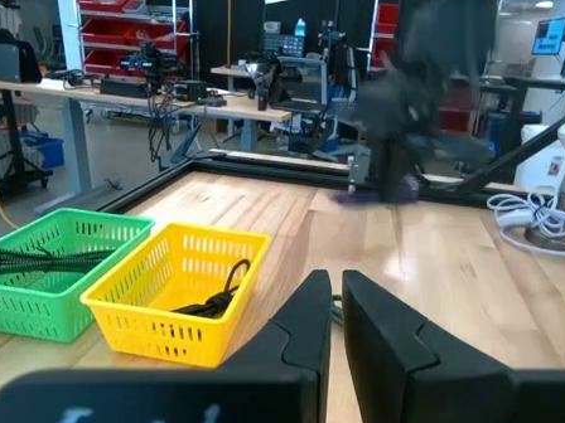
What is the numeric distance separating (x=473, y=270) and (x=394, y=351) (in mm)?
515

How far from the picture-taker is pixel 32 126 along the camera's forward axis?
10.816ft

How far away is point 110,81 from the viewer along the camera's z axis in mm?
2327

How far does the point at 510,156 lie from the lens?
2.372 ft

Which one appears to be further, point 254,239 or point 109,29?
point 109,29

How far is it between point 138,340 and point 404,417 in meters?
0.30

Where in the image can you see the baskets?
(178, 298)

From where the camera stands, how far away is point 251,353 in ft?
0.21

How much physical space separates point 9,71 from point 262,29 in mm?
3072

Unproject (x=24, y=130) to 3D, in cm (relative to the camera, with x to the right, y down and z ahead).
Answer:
(-192.6, -60.6, 313.4)

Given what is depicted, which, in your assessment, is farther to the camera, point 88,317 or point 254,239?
point 254,239

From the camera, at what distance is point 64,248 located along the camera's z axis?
0.45 meters

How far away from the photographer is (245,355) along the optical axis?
63 mm

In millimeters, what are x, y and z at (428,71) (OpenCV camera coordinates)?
(140, -135, 387)

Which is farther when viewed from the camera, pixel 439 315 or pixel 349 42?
pixel 349 42

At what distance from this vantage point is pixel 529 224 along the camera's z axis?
61.2 centimetres

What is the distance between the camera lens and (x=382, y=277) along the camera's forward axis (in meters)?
0.49

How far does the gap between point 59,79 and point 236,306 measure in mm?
2842
